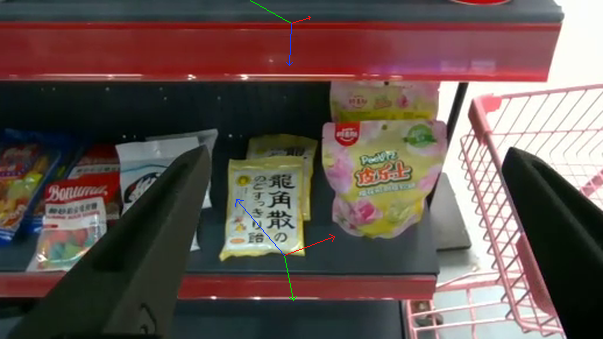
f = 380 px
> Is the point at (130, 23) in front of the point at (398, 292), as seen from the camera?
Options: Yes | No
Yes
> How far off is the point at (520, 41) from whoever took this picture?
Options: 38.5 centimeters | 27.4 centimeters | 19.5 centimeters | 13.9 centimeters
27.4 centimeters
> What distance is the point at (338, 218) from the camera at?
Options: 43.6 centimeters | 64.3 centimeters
64.3 centimeters
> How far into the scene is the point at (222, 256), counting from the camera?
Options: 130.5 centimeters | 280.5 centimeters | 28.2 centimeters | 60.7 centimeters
60.7 centimeters
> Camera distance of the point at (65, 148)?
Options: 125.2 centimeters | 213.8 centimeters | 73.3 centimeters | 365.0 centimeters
73.3 centimeters
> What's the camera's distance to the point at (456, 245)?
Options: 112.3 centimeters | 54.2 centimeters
112.3 centimeters
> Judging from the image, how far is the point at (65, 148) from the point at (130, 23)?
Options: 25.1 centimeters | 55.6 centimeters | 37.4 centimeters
55.6 centimeters
